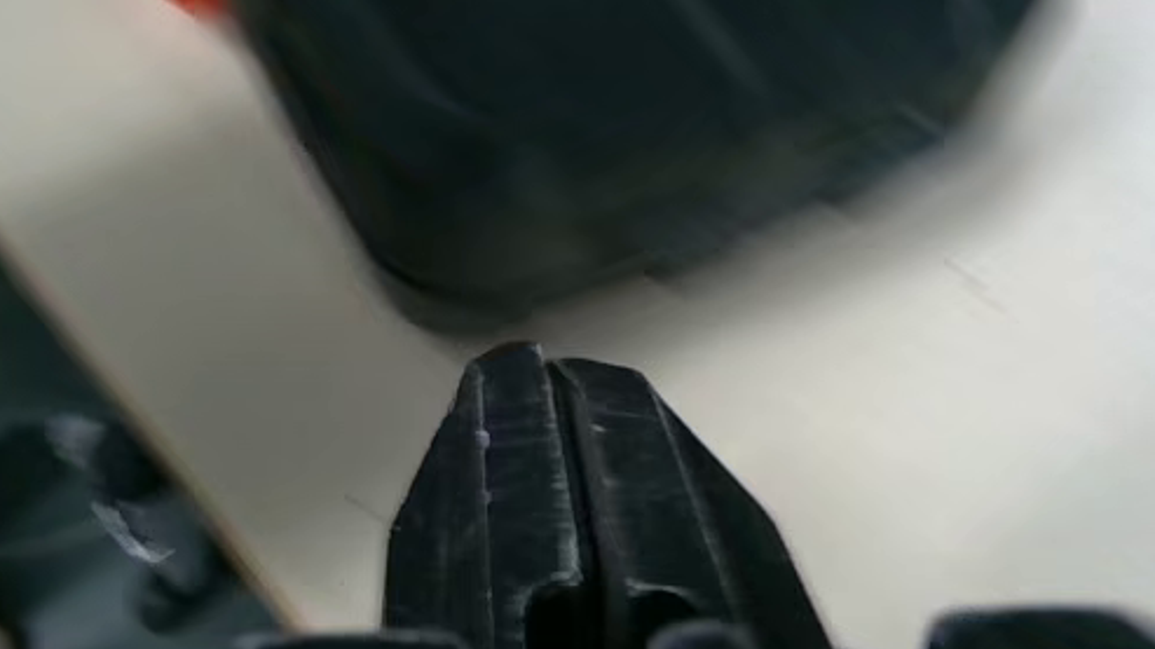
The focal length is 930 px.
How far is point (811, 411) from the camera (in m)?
0.199
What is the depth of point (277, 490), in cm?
18.9
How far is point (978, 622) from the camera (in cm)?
6.5
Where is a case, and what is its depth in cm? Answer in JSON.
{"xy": [612, 10], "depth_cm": 17.1}
